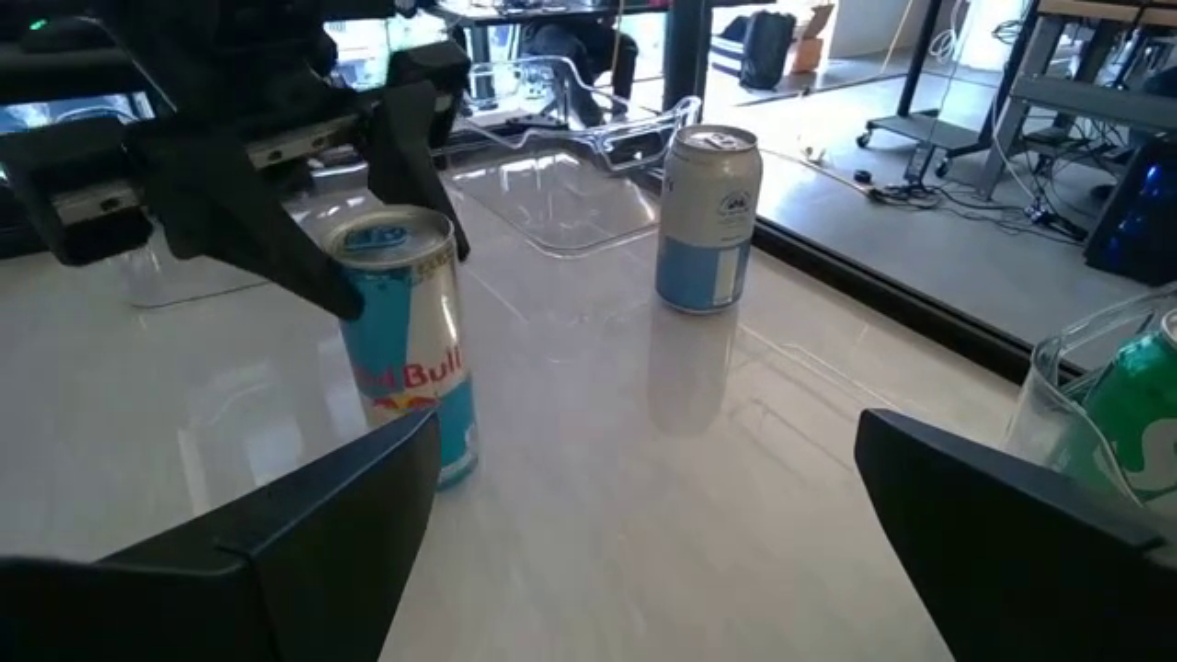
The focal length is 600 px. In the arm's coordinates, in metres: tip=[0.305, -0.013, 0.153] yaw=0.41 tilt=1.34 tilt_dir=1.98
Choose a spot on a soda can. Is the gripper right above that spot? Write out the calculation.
Soda can: pixel (712, 162)
Spot straight below the gripper: below the image
Error right in the image: about 0.062 m
Error up in the image: about 0.296 m
Image right, in the arm's axes = (cos(yaw), sin(yaw)) = (cos(0.41), sin(0.41)) = (0.917, 0.399)
Image up, in the arm's axes = (-sin(yaw), cos(yaw)) = (-0.399, 0.917)
Move = error right * image right + error up * image up = 0.062 * (0.917, 0.399) + 0.296 * (-0.399, 0.917) = (-0.061, 0.296) m
Target = tip + move = (0.305, -0.013) + (-0.061, 0.296) = (0.244, 0.283) m
Length of the move = sqrt((-0.061)^2 + 0.296^2) = 0.302 m
Lined up (within 0.02 m)? 0.302 >= 0.02, so no
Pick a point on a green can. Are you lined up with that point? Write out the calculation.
Green can: pixel (1130, 403)
Spot straight below the gripper: below the image
Error right in the image: about 0.179 m
Error up in the image: about 0.081 m
Image right, in the arm's axes = (cos(yaw), sin(yaw)) = (cos(0.41), sin(0.41)) = (0.917, 0.399)
Image up, in the arm's axes = (-sin(yaw), cos(yaw)) = (-0.399, 0.917)
Move = error right * image right + error up * image up = 0.179 * (0.917, 0.399) + 0.081 * (-0.399, 0.917) = (0.132, 0.146) m
Target = tip + move = (0.305, -0.013) + (0.132, 0.146) = (0.437, 0.133) m
Length of the move = sqrt(0.132^2 + 0.146^2) = 0.197 m
Lined up (within 0.02 m)? 0.197 >= 0.02, so no
